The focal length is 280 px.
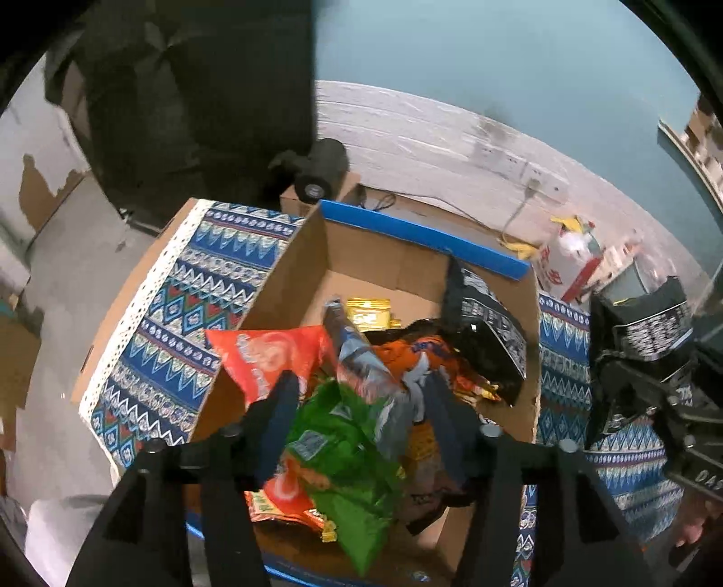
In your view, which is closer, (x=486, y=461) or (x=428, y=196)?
(x=486, y=461)

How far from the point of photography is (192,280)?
334 mm

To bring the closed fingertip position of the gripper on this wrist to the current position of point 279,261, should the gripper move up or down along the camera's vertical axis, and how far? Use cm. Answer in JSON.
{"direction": "up", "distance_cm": 7.0}

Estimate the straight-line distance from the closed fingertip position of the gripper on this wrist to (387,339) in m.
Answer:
0.07

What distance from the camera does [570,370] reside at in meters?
0.30

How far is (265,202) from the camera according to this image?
2.376ft

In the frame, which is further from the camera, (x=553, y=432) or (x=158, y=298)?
(x=158, y=298)

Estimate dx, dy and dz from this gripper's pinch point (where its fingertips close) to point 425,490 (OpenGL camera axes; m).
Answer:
(0.040, -0.077, -0.006)

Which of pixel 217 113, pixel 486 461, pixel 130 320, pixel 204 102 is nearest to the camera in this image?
pixel 486 461

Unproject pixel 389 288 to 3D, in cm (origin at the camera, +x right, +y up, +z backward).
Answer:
(3.6, 1.9, -34.1)

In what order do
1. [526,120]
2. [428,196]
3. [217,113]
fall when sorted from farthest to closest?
[428,196], [526,120], [217,113]

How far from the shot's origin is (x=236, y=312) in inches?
12.70

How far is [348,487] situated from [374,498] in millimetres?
16

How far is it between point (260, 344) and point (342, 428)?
0.07 metres

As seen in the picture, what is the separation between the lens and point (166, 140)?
1.175 ft

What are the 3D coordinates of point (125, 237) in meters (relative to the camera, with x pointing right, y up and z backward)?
(-0.989, 0.282, -0.833)

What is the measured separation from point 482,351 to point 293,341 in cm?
12.7

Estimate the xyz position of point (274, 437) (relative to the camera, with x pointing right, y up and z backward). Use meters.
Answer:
(-0.028, -0.043, -0.079)

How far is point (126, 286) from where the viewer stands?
307mm

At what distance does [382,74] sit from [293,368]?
0.79m

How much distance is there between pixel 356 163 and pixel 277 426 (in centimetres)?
94.2

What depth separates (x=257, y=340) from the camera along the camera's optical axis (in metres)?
0.17

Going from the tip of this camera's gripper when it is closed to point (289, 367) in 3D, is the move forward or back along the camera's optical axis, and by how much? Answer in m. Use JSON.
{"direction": "forward", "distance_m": 0.040}

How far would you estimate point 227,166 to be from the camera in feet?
1.68

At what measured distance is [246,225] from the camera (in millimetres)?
371

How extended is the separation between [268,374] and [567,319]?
1.283 ft

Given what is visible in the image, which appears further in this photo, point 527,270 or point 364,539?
point 527,270
